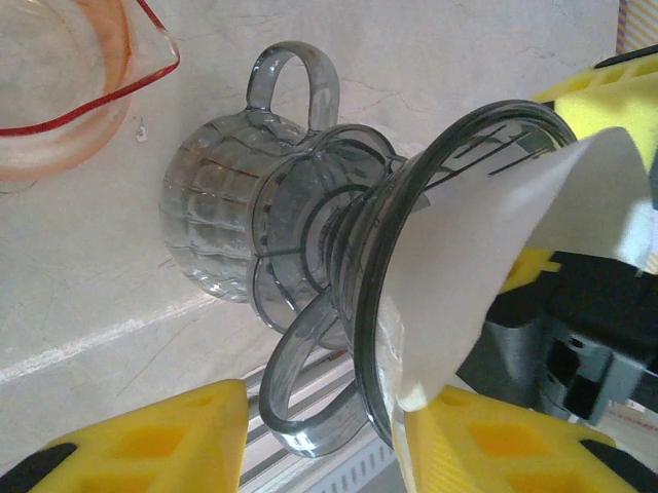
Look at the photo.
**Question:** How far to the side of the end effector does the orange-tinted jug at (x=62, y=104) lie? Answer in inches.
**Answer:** 4.8 inches to the left.

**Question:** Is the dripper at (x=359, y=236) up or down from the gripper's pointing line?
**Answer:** Up.

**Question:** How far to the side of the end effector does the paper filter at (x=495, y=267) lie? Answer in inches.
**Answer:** 1.3 inches to the right.

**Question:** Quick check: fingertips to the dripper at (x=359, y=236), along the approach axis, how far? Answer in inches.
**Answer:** Around 1.0 inches.

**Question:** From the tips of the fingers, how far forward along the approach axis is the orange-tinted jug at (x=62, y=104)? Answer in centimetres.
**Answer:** Around 12.9 centimetres.

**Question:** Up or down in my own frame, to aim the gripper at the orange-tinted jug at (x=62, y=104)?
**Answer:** Up.

